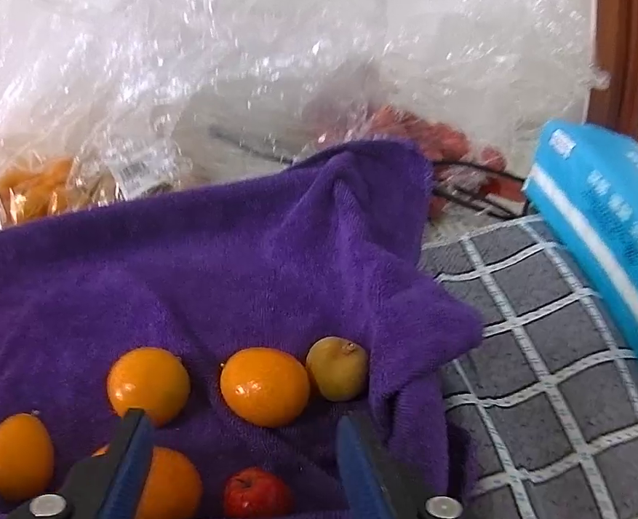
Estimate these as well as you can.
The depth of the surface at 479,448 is 0.15 meters.
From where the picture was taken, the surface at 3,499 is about 0.14 meters away.
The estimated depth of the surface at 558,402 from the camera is 0.17 meters.
